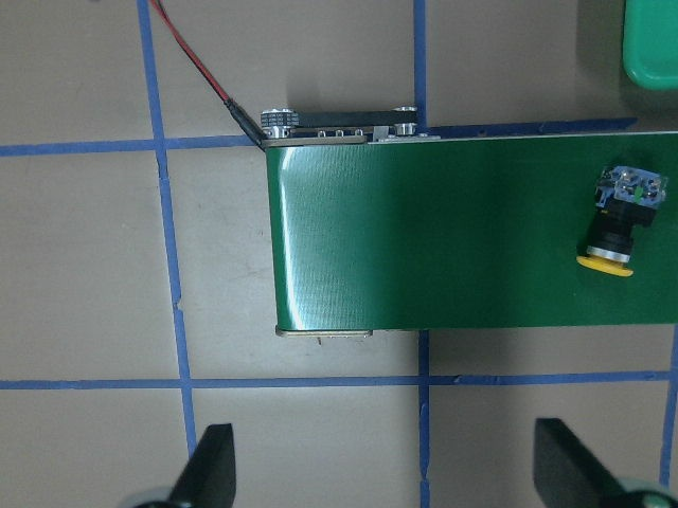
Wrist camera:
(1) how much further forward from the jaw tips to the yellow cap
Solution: 8.3 inches
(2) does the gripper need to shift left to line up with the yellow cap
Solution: No
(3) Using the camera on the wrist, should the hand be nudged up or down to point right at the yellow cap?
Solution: Up
